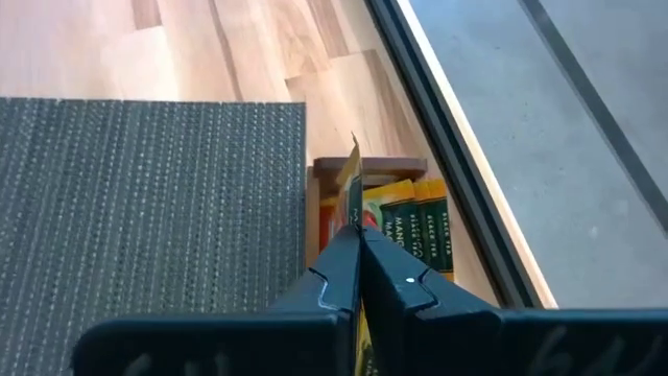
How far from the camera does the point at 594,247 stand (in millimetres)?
1245

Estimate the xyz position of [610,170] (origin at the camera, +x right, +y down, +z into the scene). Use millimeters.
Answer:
(1114, -68, 1347)

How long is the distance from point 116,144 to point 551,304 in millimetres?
349

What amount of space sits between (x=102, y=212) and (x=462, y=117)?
0.296 metres

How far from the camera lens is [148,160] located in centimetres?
26.2

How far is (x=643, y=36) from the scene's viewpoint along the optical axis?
1561 mm

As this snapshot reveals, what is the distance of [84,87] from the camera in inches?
10.88

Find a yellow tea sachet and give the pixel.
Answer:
[353,178]

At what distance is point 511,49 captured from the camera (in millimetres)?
1486

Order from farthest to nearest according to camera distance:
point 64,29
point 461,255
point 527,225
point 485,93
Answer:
1. point 485,93
2. point 527,225
3. point 64,29
4. point 461,255

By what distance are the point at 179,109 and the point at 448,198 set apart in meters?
0.229

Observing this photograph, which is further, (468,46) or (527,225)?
(468,46)

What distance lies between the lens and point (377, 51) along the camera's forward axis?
306 millimetres

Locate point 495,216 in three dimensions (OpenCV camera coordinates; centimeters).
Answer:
(12.4, 2.2, 25.6)

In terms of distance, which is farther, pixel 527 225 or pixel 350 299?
pixel 527 225

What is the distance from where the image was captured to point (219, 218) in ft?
0.831

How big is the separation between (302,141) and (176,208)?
0.355ft

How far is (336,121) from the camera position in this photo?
283mm
